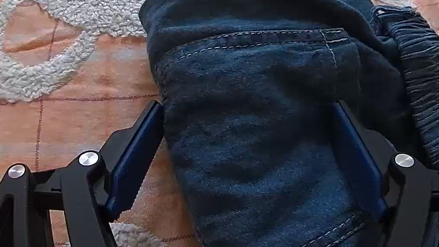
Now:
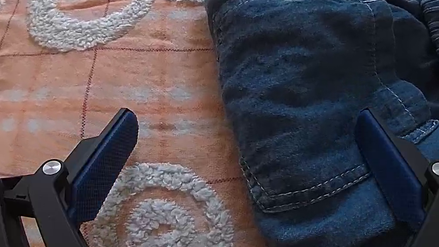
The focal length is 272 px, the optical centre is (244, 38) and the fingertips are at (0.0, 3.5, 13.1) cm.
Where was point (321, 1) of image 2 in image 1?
[277, 52]
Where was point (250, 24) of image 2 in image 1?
[193, 85]
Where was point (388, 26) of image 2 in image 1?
[353, 79]
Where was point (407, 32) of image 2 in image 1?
[378, 81]
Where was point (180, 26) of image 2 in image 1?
[125, 69]
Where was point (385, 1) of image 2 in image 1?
[355, 44]
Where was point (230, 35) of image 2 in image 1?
[172, 95]
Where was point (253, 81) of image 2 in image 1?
[198, 153]
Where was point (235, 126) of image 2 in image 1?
[184, 193]
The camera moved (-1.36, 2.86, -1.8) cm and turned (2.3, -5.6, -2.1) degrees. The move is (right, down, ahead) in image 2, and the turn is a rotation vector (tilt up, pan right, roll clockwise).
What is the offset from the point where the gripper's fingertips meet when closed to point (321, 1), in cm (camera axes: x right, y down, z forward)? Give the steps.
In image 1: (277, 52)
Lens distortion: small
Corrected for the turn = (277, 52) rotated by (-2.3, 5.6, 2.1) degrees = (304, 65)
Shift in y = 65 - 1 = 64 px
Pixels from centre = 65 - 38 = 27 px
Depth = (focal length * move down - pixels from centre * move ahead) / shift = (272 * 2.86 - 27 * (-1.8)) / 64 = (777.92 - (-48.6)) / 64 = 826.52 / 64 = 12.9 cm
Right of the camera ≈ 3.8 cm
Down from the camera ≈ -1.8 cm
Offset = (right, down, depth) - fingertips = (3.8, -1.8, 12.9) - (0.0, 3.5, 13.1) = (3.8, -5.3, -0.2) cm
Between the fingers? no
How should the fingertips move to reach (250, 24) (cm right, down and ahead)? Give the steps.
In image 1: (193, 85)
Lens distortion: small
Corrected for the turn = (193, 85) rotated by (-2.3, 5.6, 2.1) degrees = (218, 94)
Shift in y = 94 - 24 = 70 px
Pixels from centre = 94 - 38 = 56 px
Depth = (focal length * move down - pixels from centre * move ahead) / shift = (272 * 2.86 - 56 * (-1.8)) / 70 = (777.92 - (-100.8)) / 70 = 878.72 / 70 = 12.6 cm
Right of the camera = (x - centre x) * depth / focal length = (250 - 244) * 12.6 / 272 = 0.3 cm
Down from the camera = (y - centre y) * depth / focal length = (24 - 38) * 12.6 / 272 = -0.6 cm
Offset = (right, down, depth) - fingertips = (0.3, -0.6, 12.6) - (0.0, 3.5, 13.1) = (0.3, -4.1, -0.5) cm
Between the fingers? no
